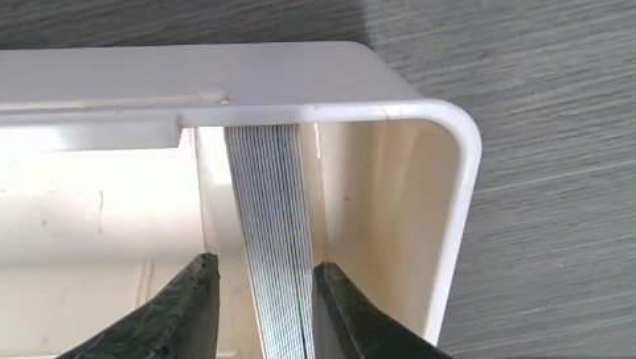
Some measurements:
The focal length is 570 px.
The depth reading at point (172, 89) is 13.6 cm.
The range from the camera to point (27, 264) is 20.3 cm.
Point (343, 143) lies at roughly 19.7 cm from the camera.
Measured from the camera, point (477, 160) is 13.6 cm away.
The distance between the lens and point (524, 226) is 23.1 cm.
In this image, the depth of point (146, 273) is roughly 20.5 cm.
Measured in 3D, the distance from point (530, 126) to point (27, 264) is 18.9 cm.
